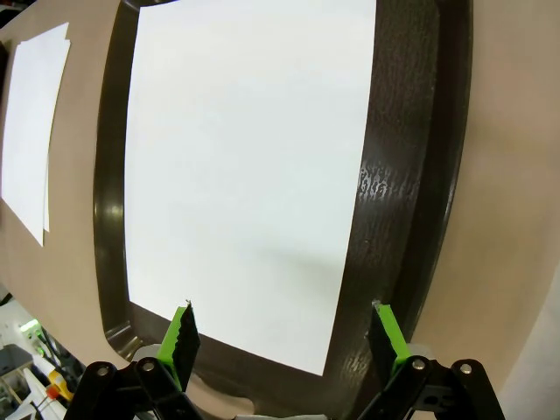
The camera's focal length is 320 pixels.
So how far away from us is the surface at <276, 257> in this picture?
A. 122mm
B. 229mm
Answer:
B
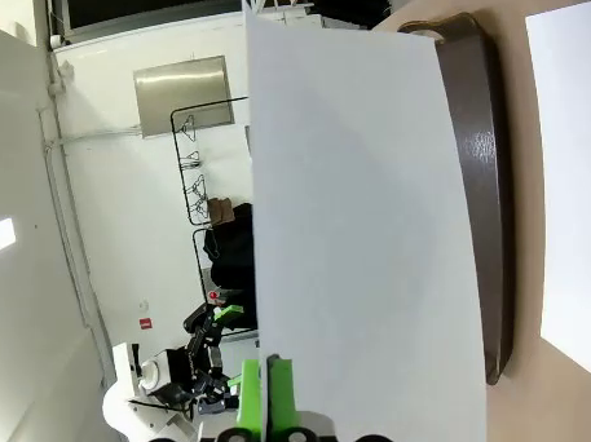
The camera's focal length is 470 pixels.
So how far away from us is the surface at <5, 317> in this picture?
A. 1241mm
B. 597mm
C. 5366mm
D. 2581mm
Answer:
D
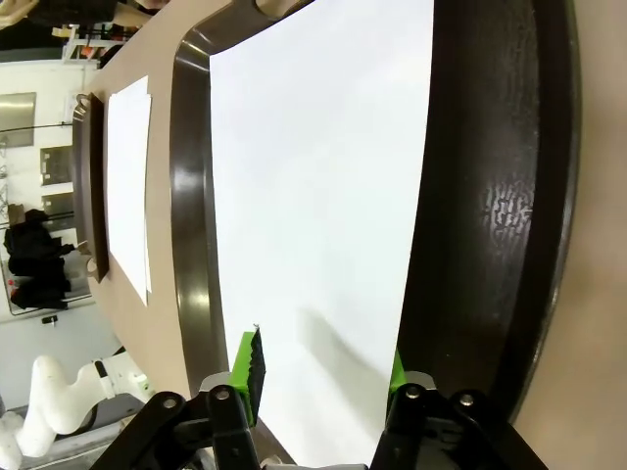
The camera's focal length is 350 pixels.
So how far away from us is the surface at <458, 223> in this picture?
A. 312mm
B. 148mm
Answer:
B
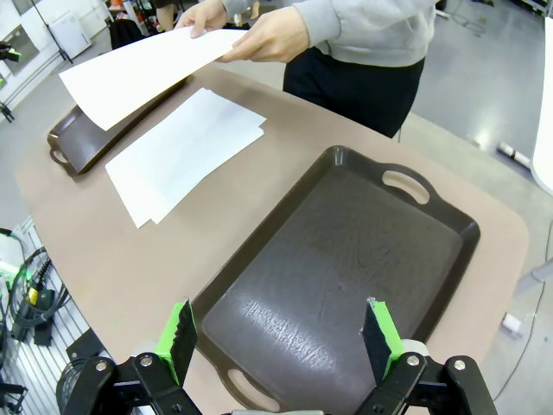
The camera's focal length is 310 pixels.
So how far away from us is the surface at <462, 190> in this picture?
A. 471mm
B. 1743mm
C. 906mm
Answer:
A
